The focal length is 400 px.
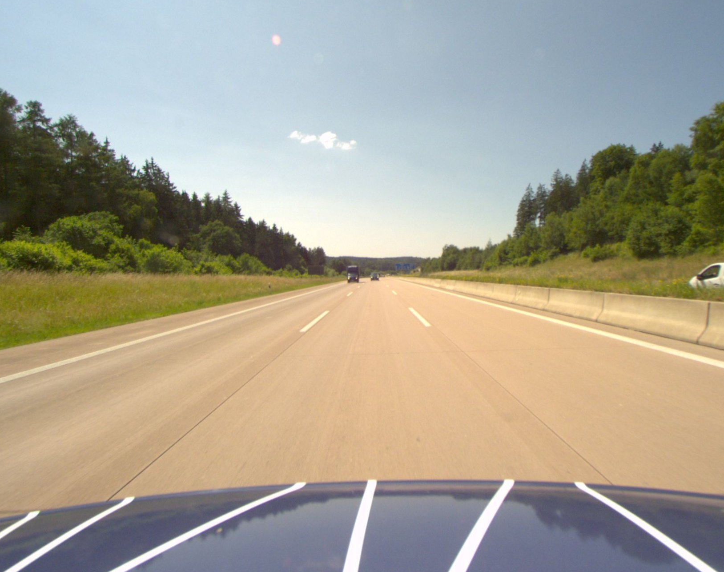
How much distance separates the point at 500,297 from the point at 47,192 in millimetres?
64833

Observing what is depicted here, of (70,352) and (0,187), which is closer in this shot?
(70,352)

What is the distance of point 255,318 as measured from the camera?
52.5ft

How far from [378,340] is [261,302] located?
55.4 ft

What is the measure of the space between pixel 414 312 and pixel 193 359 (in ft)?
32.4

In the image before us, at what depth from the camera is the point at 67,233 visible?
45.2 m

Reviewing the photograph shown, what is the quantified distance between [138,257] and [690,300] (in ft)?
170

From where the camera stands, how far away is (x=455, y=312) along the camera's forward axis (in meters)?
16.0

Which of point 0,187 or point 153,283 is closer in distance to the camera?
point 153,283

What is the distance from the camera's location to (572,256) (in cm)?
7277

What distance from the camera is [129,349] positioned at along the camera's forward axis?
9870 mm

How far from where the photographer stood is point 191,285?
99.7 feet

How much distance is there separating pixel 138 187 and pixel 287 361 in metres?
85.8

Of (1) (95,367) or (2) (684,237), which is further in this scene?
(2) (684,237)

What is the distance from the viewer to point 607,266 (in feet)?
182

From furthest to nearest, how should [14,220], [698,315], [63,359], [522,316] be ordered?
[14,220]
[522,316]
[63,359]
[698,315]

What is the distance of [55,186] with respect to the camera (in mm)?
57806

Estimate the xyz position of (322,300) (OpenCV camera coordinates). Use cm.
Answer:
(-242, 91, 2520)

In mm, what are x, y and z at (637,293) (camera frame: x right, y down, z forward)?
(7011, 188, 10119)

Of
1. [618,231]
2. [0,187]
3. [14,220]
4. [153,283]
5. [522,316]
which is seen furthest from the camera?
[618,231]

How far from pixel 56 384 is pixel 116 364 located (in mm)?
1302

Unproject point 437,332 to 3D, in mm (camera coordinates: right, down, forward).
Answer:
(2024, 1244, 10716)

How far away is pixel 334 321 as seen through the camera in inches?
559
